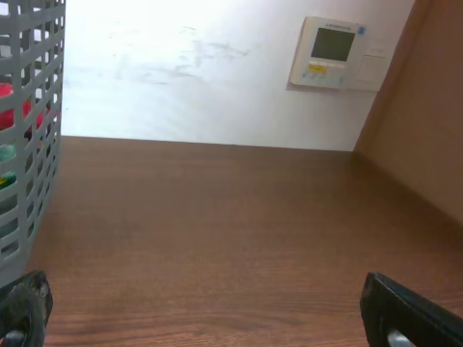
- As the camera sees it, on which side, left or right, is the brown side panel at pixel <459, 125> free to be touched without a sideways swipe also catching the small wall control panel at pixel <331, 53>?
- Right.
- If you were aiming the camera, would you swing it left or right to put the brown side panel at pixel <459, 125> dead centre?
- Right.
- If the image were rotated by four quarter turns, would the small wall control panel at pixel <331, 53> sit on the left or right?
- Right.
